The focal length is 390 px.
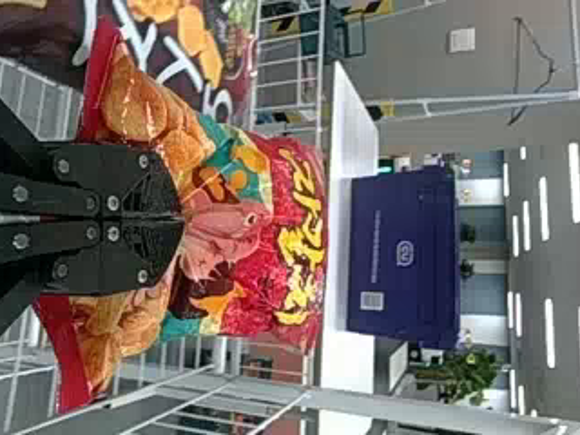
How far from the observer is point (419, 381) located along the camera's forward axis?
24.489 feet

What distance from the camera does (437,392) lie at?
24.561 ft

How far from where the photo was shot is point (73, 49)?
214mm

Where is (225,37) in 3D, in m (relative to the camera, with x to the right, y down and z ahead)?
(-0.056, -0.159, 0.348)

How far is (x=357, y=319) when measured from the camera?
1191 millimetres

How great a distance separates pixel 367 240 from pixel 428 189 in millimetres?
243

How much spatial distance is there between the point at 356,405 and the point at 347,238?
91.4 centimetres

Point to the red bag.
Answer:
(241, 225)

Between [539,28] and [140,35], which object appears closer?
[140,35]

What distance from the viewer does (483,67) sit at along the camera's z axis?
193.6 centimetres

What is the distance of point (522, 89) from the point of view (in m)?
1.836

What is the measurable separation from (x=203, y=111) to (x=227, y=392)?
0.261 metres

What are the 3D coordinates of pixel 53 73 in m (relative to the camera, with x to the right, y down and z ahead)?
(-0.125, -0.076, 0.214)

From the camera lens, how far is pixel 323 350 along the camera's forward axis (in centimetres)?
106.6

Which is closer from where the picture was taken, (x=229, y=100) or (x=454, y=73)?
(x=229, y=100)

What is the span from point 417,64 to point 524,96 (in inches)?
30.70

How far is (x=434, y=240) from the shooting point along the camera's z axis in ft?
3.675

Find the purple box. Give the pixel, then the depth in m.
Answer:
(405,260), 1.152 m

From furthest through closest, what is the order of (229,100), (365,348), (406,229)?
(365,348), (406,229), (229,100)
